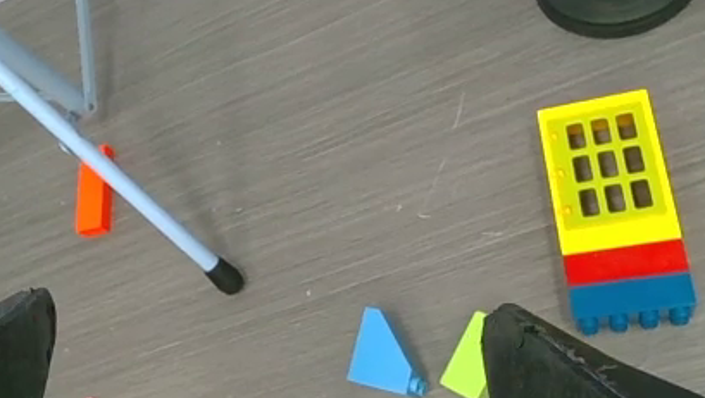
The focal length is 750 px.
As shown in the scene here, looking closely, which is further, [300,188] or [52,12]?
[52,12]

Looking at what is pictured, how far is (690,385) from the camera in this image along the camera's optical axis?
1.422ft

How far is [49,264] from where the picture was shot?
0.61 m

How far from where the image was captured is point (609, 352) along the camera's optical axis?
45.2cm

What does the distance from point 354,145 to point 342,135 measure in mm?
14

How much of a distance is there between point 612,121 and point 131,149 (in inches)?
14.92

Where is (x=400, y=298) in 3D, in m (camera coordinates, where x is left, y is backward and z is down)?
(-0.031, -0.503, 0.067)

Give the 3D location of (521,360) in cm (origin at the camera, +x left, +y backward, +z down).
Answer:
(-2.8, -12.8, 2.7)

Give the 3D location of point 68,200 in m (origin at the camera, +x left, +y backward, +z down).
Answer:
(0.248, -0.627, 0.001)

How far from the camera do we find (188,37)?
64.7 centimetres

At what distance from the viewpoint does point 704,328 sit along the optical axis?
44.2 centimetres

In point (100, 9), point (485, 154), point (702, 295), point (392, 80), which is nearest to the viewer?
point (702, 295)

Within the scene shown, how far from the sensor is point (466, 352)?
0.45 m

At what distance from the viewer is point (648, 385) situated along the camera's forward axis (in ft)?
0.33

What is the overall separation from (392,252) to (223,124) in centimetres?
18.4

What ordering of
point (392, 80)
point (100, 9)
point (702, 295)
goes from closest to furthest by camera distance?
point (702, 295), point (392, 80), point (100, 9)

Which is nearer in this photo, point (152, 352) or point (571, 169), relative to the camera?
point (571, 169)

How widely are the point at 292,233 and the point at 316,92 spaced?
0.380 feet

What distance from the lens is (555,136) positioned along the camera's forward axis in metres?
0.47

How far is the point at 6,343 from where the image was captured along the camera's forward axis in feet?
0.39

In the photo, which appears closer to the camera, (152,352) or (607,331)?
(607,331)

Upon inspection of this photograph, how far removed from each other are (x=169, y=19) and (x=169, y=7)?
0.043 ft

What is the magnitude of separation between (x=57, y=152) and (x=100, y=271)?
13.3 cm
